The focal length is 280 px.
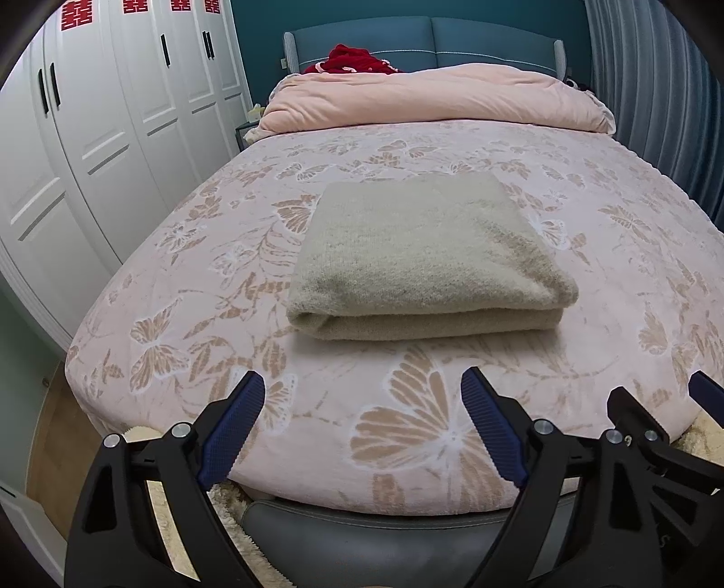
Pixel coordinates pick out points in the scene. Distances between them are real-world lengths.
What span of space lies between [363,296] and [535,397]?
0.530 feet

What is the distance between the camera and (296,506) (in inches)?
6.93

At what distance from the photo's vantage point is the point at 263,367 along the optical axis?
0.763 ft

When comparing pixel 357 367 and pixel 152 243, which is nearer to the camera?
pixel 357 367

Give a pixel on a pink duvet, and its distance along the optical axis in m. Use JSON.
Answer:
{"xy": [435, 97], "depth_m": 0.817}

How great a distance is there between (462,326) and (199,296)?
0.987 ft

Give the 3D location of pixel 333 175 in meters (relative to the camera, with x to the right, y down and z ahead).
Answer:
(-0.057, -0.241, 0.533)

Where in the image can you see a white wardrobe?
[103, 136]

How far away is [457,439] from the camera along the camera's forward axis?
17.5cm

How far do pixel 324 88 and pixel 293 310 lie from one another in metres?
1.065

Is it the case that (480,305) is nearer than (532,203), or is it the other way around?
(480,305)

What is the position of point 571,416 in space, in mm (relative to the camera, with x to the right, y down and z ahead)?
(172, 101, 162)

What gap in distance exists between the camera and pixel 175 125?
1050 mm

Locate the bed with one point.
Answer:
(611, 280)

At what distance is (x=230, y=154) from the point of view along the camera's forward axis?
1.632m

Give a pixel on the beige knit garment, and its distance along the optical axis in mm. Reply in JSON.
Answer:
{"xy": [421, 257], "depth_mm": 210}

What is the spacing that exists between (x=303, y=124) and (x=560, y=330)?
1.038 metres

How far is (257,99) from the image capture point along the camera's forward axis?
173.5cm

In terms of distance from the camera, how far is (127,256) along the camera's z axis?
0.894m

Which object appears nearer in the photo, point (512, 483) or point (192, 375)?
point (512, 483)

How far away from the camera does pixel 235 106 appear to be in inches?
62.12
